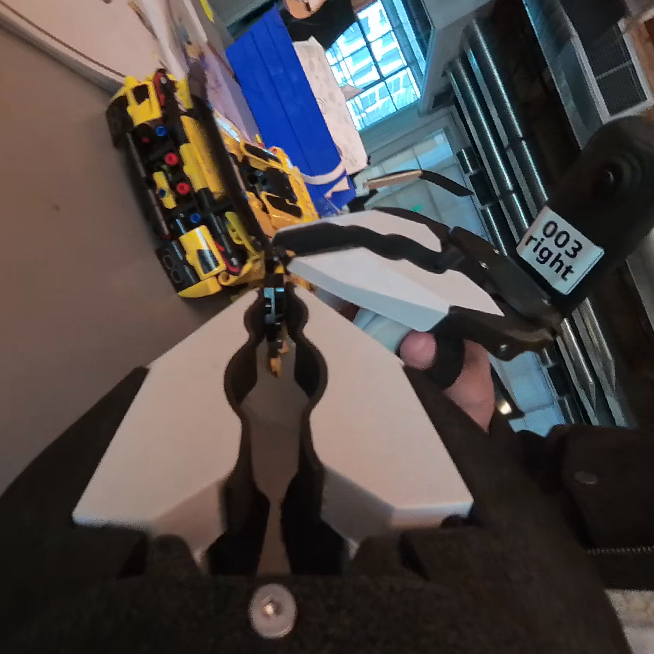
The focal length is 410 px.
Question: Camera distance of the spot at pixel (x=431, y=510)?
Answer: Roughly 6.8cm.

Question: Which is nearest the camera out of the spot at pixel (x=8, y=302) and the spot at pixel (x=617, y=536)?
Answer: The spot at pixel (x=8, y=302).

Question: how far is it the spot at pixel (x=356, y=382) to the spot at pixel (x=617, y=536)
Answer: Roughly 26.2cm.

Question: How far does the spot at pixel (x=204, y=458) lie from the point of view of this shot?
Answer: Roughly 7.1cm.

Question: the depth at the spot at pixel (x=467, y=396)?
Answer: Roughly 22.1cm.

